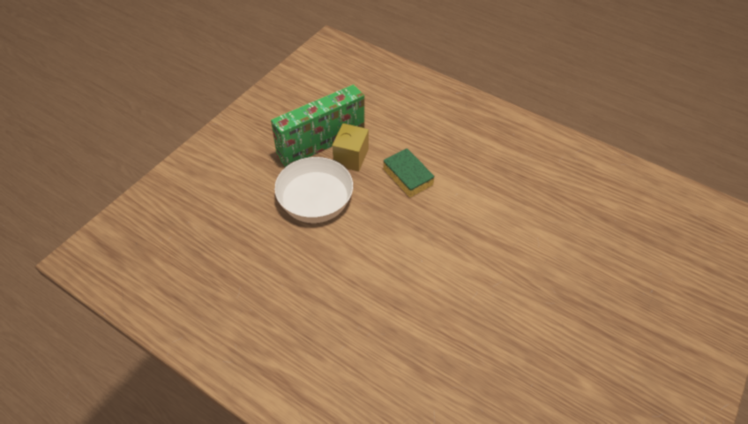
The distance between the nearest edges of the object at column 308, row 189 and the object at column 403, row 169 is 7.7cm.
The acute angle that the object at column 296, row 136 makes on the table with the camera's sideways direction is 34 deg.
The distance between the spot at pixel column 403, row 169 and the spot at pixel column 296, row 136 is 21.4cm.
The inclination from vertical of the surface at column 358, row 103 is 1 deg.
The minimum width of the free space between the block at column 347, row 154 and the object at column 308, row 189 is 1.4cm.
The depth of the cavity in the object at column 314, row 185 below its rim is 3.1cm.
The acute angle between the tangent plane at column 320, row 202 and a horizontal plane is 0 deg.
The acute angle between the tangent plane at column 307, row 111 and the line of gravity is 90 deg.
